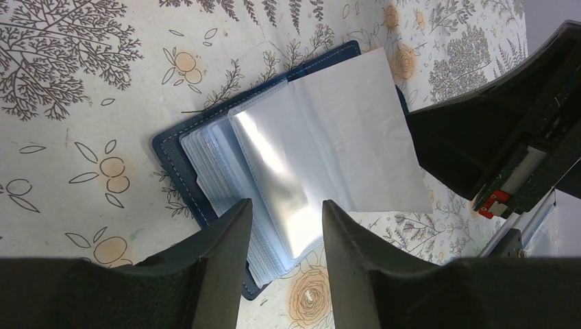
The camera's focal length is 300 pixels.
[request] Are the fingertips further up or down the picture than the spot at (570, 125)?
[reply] In the picture, the fingertips appear further down.
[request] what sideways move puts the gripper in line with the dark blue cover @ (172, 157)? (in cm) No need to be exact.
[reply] Best guess: 5 centimetres left.
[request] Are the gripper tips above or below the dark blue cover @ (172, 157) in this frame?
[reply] In the frame, the gripper tips are below the dark blue cover @ (172, 157).
